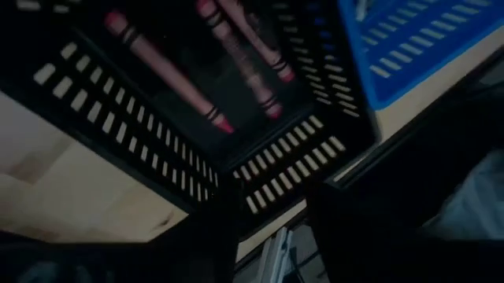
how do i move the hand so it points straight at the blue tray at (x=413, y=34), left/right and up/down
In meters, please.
Right: 0.083 meters, up: 0.065 meters.

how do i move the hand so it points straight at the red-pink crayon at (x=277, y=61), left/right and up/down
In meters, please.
Right: 0.004 meters, up: 0.049 meters.

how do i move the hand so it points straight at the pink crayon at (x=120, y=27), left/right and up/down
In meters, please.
Left: 0.074 meters, up: 0.066 meters.

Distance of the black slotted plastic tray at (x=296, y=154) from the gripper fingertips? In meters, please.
About 0.069 meters.

